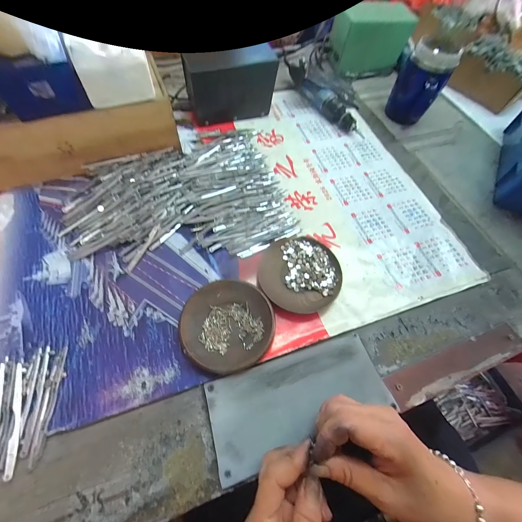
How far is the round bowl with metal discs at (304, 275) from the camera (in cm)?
35.2
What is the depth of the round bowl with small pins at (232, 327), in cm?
31.2
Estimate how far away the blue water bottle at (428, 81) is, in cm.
48.9
